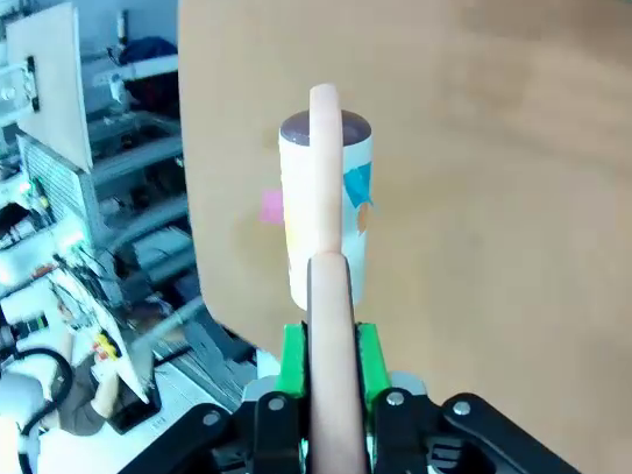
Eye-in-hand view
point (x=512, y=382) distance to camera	41.0 cm.
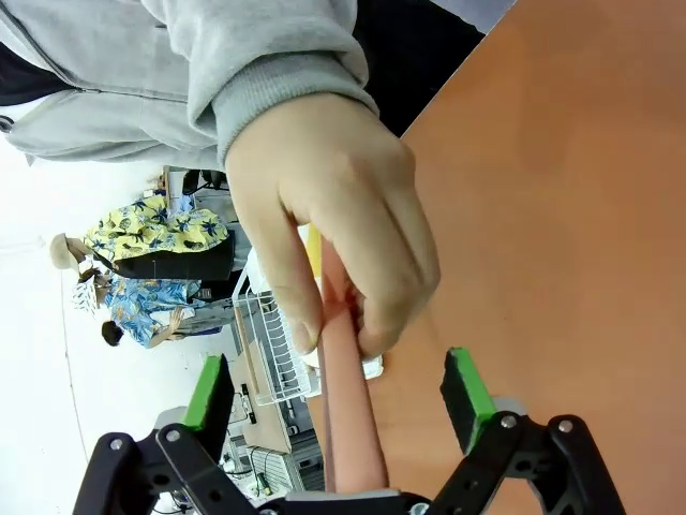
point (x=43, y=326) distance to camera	434.8 cm.
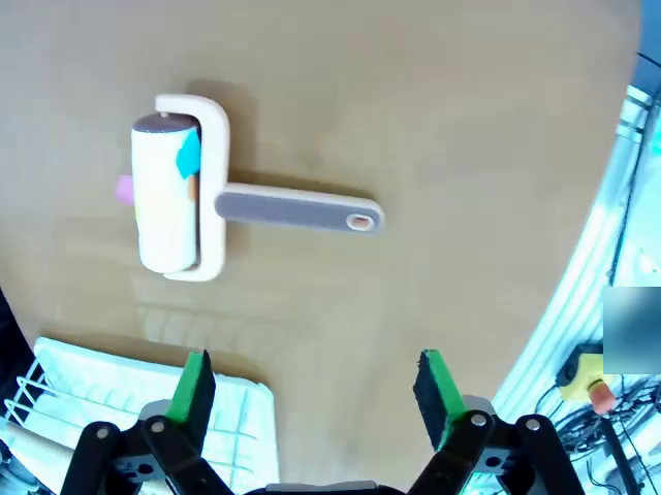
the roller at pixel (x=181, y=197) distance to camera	21.8 cm.
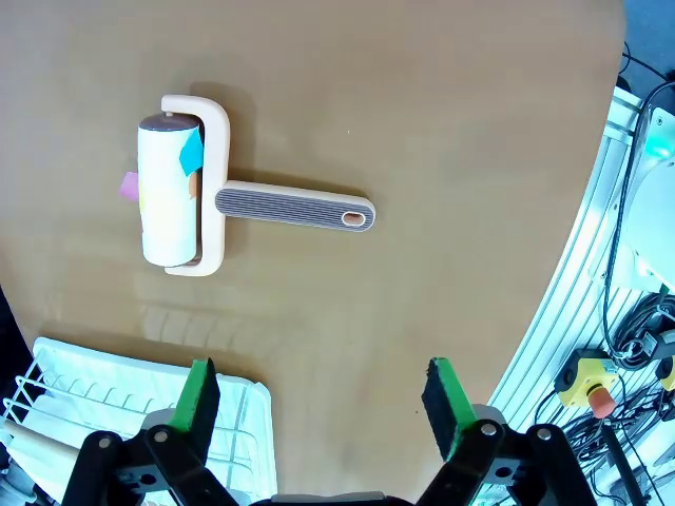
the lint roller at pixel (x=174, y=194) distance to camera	23.1 cm.
